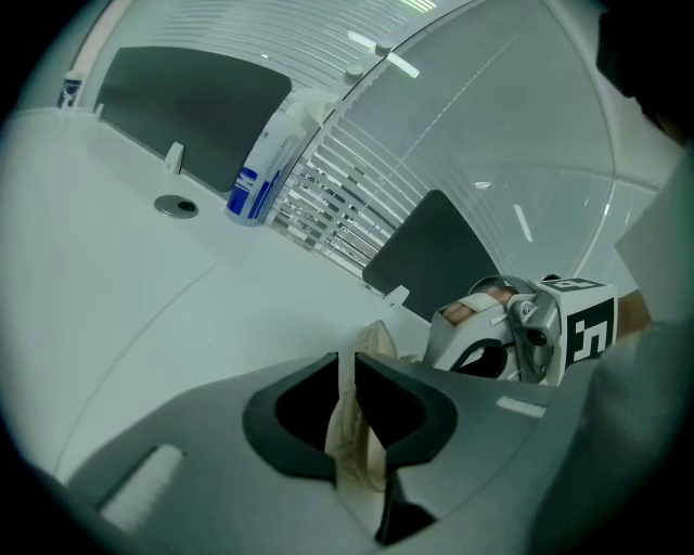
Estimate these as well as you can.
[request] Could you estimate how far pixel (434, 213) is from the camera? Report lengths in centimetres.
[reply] 28.3 centimetres or so.
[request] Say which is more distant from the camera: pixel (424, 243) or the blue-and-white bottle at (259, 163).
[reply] Pixel (424, 243) lies farther out.
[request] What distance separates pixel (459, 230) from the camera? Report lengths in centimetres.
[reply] The depth is 30.1 centimetres.
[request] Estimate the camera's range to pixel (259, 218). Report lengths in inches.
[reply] About 11.2 inches from the camera.
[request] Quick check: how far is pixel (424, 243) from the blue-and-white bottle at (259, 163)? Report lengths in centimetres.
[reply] My estimate is 32.5 centimetres.
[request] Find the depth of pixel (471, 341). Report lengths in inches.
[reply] That's 4.5 inches.
